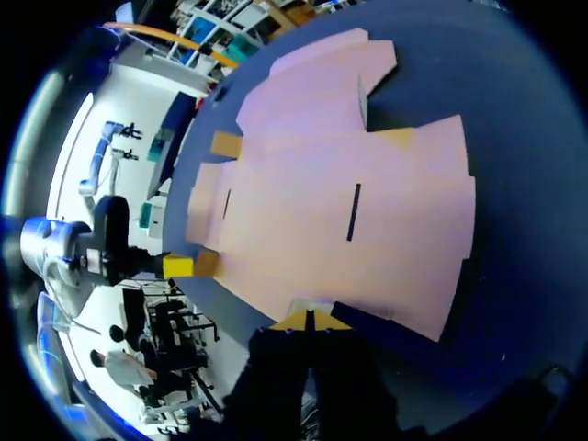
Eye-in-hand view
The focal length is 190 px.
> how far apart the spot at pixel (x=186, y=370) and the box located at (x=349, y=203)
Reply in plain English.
They're about 121.5 inches apart.
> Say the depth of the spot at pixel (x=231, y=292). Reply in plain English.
Its depth is about 9.0 inches.
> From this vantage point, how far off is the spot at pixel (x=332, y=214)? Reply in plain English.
That's 5.9 inches.
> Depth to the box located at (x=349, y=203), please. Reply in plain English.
That's 5.6 inches.
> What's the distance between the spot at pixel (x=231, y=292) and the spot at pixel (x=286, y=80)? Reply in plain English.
About 12.5 inches, straight-line.
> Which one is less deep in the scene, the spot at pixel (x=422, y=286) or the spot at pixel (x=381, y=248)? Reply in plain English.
It looks like the spot at pixel (x=422, y=286) is nearer.
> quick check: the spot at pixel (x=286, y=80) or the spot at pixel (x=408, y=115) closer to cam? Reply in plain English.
The spot at pixel (x=408, y=115), by the look of it.
